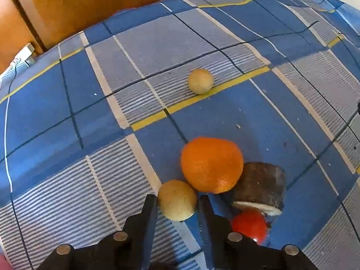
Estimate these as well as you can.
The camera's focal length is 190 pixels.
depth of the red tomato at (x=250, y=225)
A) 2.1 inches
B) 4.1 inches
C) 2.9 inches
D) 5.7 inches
B
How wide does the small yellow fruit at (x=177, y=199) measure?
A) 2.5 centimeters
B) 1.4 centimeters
A
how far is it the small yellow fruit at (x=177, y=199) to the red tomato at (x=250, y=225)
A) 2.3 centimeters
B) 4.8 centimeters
B
